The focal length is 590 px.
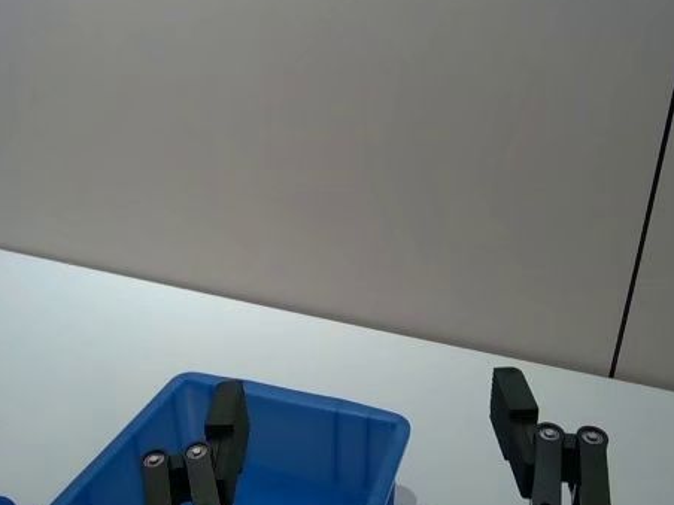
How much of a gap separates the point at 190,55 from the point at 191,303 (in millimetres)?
274

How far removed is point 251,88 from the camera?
60.1 cm

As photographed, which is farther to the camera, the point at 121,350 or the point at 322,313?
the point at 322,313

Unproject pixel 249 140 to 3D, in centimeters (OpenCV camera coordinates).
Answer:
(-9.2, -11.9, 62.3)

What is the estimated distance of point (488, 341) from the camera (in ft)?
1.988

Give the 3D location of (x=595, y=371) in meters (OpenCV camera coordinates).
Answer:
(0.257, 0.118, 0.576)

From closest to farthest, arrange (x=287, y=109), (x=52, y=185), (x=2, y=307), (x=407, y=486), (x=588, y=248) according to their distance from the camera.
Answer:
(x=407, y=486) < (x=588, y=248) < (x=287, y=109) < (x=2, y=307) < (x=52, y=185)

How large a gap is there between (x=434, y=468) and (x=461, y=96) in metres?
0.319

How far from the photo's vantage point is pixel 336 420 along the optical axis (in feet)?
1.340

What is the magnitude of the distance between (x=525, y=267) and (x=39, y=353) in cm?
48.6

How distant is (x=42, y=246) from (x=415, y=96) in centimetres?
55.0

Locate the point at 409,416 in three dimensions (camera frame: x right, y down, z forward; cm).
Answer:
(6.3, 14.2, 50.8)

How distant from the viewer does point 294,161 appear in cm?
61.3

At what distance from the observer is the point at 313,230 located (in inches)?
24.99

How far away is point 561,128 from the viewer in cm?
50.4

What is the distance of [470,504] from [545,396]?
0.155 metres

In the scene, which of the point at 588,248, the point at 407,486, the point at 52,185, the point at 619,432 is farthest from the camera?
the point at 52,185

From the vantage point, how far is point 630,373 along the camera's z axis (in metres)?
0.564

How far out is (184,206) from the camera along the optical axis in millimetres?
687

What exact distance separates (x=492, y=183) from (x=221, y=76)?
298 mm

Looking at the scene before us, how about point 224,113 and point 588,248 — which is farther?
point 224,113

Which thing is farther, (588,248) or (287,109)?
(287,109)

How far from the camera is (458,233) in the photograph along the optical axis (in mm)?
575
